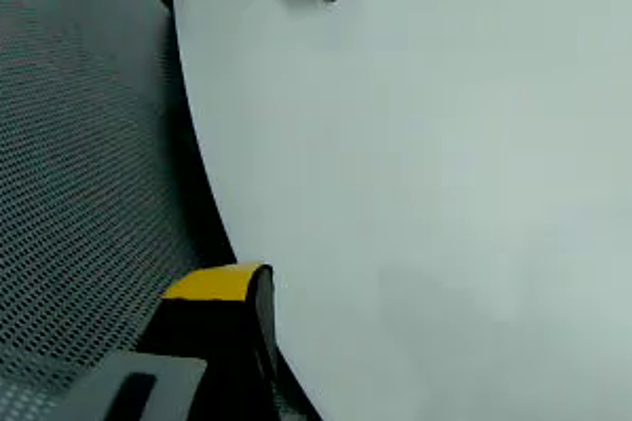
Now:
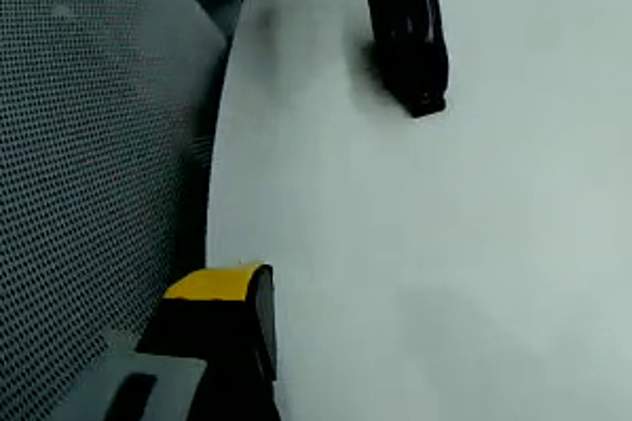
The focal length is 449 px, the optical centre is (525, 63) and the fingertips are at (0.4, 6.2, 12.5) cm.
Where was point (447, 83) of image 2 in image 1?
out of view
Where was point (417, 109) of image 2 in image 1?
out of view
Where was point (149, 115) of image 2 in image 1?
[120, 87]
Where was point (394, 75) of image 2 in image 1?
out of view
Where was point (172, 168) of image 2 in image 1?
[151, 123]
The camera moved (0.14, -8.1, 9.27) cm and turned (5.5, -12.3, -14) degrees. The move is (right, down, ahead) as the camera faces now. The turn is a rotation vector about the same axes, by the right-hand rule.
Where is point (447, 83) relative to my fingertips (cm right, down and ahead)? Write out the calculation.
Same point in image 1: out of view, so can't triangulate
Depth by eye ≈ 30.1 cm
Right of the camera = (x - centre x) × depth / focal length = (447 - 525) × 30.1 / 449 = -5.2 cm
Down from the camera = (y - centre y) × depth / focal length = (83 - 63) × 30.1 / 449 = 1.3 cm
From the fingertips = (right, down, depth) - fingertips = (-5.2, 1.3, 30.1) - (0.4, 6.2, 12.5) = (-5.6, -4.9, 17.6) cm
Between the fingers? no
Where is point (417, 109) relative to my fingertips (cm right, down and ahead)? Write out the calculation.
Same point in image 1: out of view, so can't triangulate
Depth by eye ≈ 29.0 cm
Right of the camera ≈ -7.2 cm
Down from the camera ≈ 3.1 cm
From the fingertips = (right, down, depth) - fingertips = (-7.2, 3.1, 29.0) - (0.4, 6.2, 12.5) = (-7.6, -3.1, 16.5) cm
Between the fingers? no
